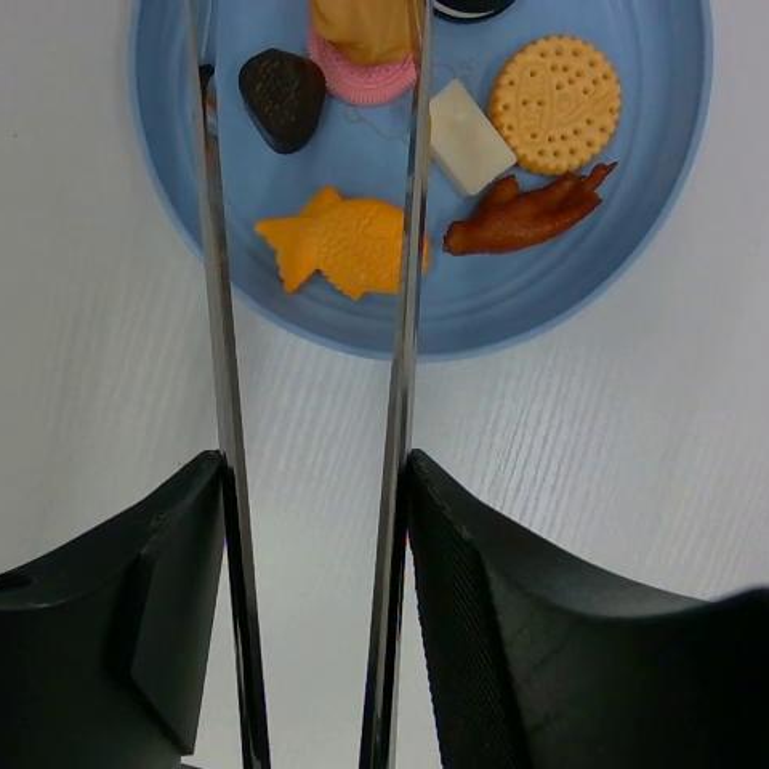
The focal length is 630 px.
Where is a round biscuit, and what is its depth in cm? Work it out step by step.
Pixel: (556, 104)
Endpoints: (522, 47), (593, 158)
Apparent size = sqrt((593 - 522)**2 + (158 - 47)**2) = 132 px
Real size ~ 4.7 cm
Distance from the camera = focal length * real size / apparent size = 630 * 4.7 / 132 = 22.4 cm
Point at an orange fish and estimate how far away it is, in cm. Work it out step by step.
Pixel: (340, 244)
Endpoints: (259, 235), (401, 249)
Apparent size = sqrt((401 - 259)**2 + (249 - 235)**2) = 143 px
Real size ~ 5.1 cm
Distance from the camera = focal length * real size / apparent size = 630 * 5.1 / 143 = 22.5 cm
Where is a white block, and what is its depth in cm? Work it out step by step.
Pixel: (468, 136)
Endpoints: (431, 100), (492, 182)
Apparent size = sqrt((492 - 431)**2 + (182 - 100)**2) = 102 px
Real size ~ 3.6 cm
Distance from the camera = focal length * real size / apparent size = 630 * 3.6 / 102 = 22.2 cm
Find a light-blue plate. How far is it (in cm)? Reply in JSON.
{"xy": [172, 193], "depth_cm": 21.7}
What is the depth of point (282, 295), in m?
0.23
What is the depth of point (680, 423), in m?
0.25
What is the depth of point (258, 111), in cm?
21.9
